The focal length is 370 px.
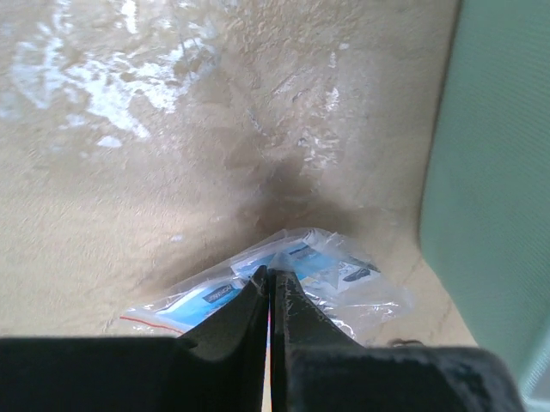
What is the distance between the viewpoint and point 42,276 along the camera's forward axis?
7.13 inches

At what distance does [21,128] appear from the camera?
13.6cm

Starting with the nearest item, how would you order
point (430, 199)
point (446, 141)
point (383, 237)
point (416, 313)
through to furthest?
point (446, 141) → point (430, 199) → point (383, 237) → point (416, 313)

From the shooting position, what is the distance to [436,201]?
15.4 cm

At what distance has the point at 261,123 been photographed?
0.142 metres

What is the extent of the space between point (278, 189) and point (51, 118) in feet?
0.290

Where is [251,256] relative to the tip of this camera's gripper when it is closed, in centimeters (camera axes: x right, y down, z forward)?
(-1.2, -0.4, 1.9)

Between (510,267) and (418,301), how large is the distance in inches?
4.71

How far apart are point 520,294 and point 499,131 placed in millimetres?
49

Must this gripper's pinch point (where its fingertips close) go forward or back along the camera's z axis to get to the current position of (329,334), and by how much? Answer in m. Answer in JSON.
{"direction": "back", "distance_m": 0.068}

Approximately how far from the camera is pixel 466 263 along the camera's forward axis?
0.446 feet

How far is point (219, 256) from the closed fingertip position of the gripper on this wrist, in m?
0.045

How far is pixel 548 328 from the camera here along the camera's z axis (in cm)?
9.7

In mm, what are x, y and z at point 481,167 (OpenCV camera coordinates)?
(68, -13, 117)

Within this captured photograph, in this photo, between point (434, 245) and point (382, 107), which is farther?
point (434, 245)

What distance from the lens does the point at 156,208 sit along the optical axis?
162 mm

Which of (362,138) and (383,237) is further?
(383,237)

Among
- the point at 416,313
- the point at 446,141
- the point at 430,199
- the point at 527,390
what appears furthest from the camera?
the point at 416,313

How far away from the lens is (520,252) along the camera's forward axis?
0.338 ft

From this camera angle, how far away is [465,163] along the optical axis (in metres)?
0.127

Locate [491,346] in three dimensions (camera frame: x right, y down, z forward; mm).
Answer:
(77, 50, 126)

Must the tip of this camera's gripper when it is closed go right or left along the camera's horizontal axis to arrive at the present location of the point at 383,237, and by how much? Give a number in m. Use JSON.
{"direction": "right", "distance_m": 0.054}

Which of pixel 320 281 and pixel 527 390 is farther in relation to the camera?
pixel 320 281

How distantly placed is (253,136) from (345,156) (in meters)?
0.039

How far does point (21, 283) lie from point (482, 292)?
0.203 m

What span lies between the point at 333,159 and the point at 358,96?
2.8 centimetres

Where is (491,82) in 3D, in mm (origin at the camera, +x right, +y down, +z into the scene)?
(65, -37, 107)
